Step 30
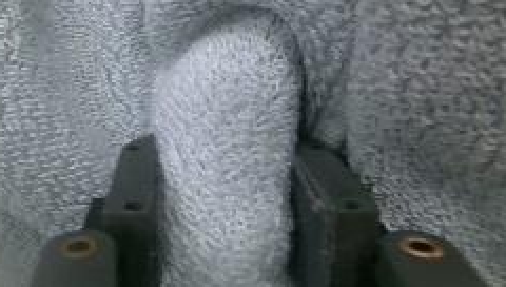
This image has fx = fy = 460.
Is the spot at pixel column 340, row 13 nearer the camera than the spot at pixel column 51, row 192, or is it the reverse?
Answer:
The spot at pixel column 340, row 13
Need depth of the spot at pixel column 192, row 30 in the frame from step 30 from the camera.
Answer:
11 centimetres
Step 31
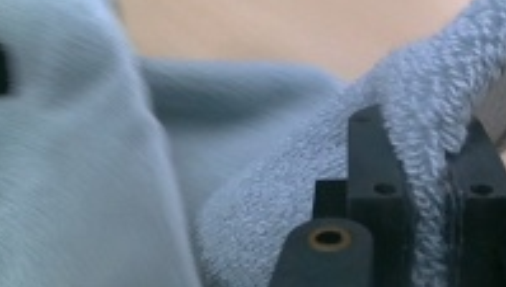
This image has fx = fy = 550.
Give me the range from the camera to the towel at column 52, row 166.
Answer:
23 centimetres
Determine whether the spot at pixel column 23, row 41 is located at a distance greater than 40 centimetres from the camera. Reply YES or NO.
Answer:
NO
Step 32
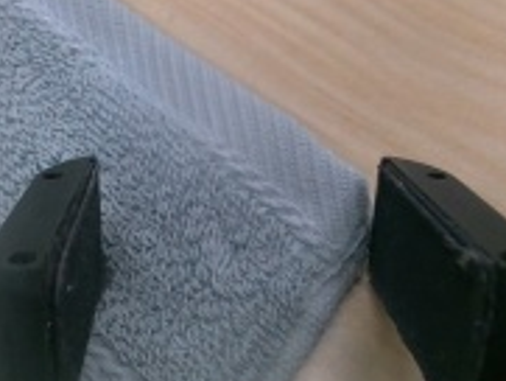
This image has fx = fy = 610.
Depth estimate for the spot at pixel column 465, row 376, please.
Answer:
8 centimetres
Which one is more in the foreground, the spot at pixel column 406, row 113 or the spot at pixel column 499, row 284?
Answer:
The spot at pixel column 499, row 284
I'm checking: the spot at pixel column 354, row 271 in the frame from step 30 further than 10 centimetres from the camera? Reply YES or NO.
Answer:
NO
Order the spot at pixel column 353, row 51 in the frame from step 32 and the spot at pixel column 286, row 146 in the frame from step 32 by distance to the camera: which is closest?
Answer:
The spot at pixel column 286, row 146 in the frame from step 32
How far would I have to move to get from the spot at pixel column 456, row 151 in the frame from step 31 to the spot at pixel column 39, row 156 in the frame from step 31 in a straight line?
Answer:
18 centimetres
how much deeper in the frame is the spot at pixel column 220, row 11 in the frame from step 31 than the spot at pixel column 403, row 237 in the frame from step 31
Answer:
41 centimetres
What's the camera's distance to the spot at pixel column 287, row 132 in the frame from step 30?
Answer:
10 centimetres
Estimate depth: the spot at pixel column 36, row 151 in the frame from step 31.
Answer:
23 centimetres
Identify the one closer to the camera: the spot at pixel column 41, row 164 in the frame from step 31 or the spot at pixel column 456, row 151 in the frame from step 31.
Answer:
The spot at pixel column 456, row 151 in the frame from step 31
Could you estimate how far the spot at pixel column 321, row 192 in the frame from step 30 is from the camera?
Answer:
9 centimetres
